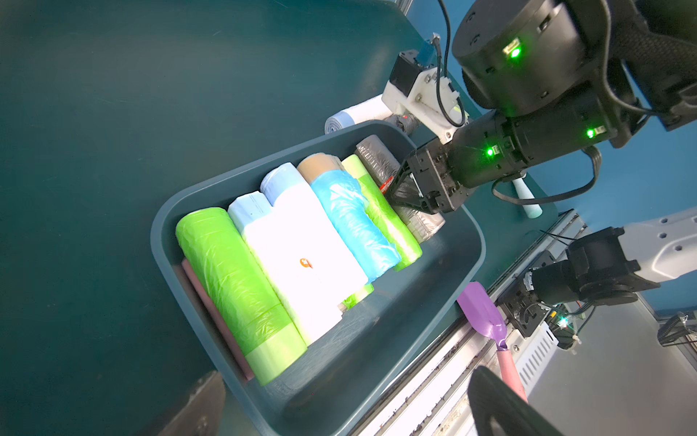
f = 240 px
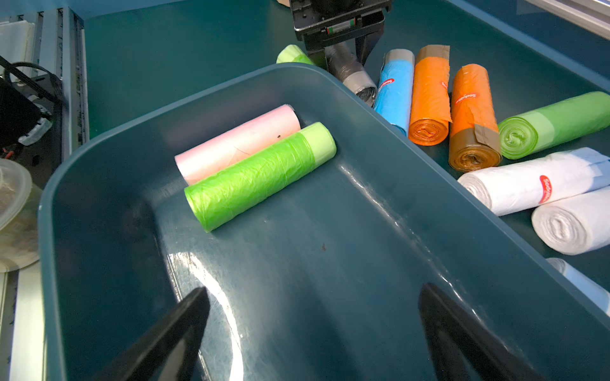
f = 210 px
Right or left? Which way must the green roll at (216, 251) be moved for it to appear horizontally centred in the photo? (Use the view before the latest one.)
Right
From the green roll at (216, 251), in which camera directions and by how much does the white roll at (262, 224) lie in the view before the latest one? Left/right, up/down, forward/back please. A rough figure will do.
3 centimetres to the right, then 2 centimetres up, then 3 centimetres forward
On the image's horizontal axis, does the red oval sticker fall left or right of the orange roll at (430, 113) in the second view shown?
Right
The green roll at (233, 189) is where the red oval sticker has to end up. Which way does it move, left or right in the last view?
Left
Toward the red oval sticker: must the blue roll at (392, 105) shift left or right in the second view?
Right
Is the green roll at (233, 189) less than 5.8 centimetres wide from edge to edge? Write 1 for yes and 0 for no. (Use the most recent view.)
1
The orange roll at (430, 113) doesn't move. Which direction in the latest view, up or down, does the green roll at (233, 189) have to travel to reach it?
Up
